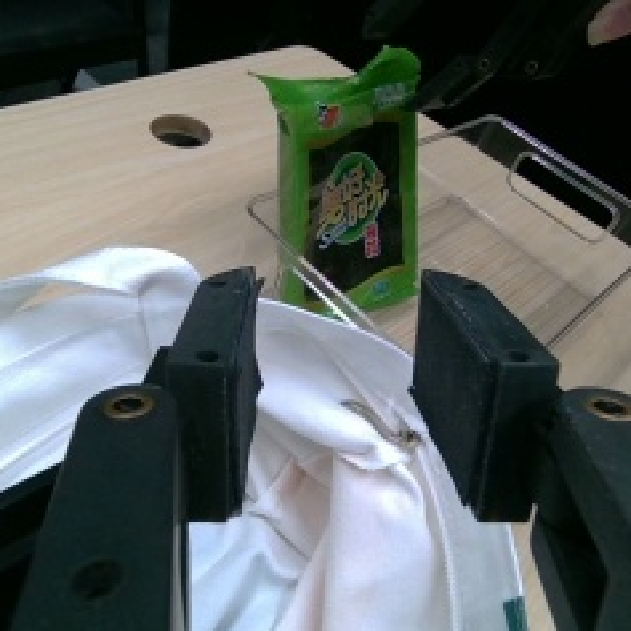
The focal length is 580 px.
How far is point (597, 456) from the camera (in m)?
0.065
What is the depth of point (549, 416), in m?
0.080
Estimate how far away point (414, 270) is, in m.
0.374
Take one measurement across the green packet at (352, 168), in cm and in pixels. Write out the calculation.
Actual size ≈ 13.2 cm
Edges: (340, 79), (371, 306)
Size in the image = √((371 - 340)² + (306 - 79)²) = 229 px
